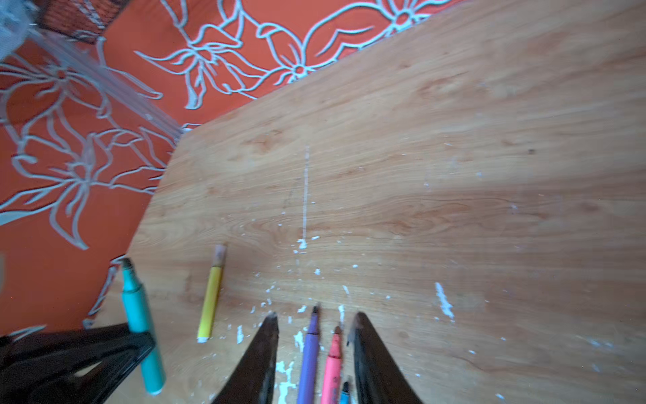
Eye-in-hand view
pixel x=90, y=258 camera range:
56.9 cm
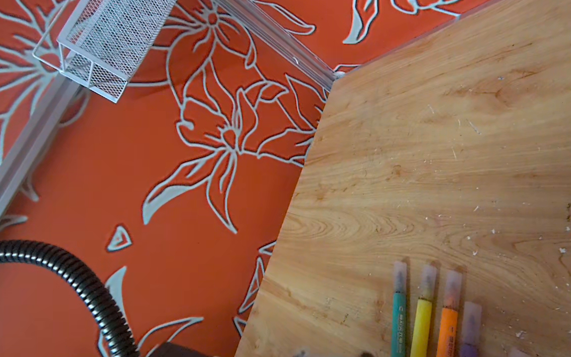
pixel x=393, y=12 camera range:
58.4 cm
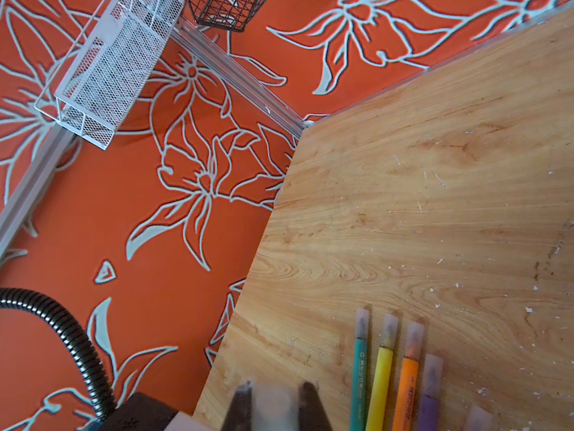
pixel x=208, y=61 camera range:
70.9 cm
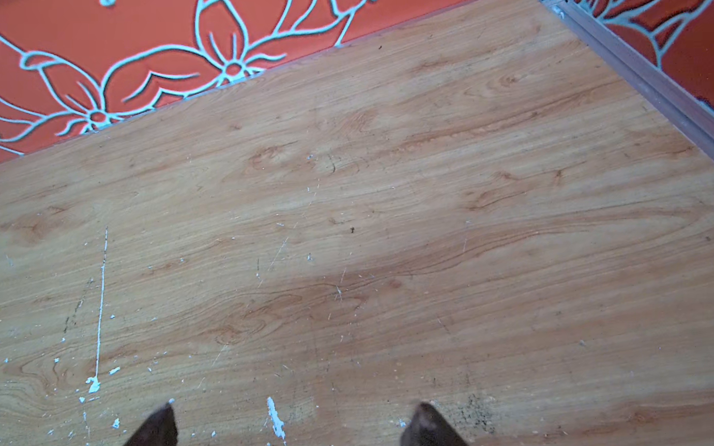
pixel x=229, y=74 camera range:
50.3 cm
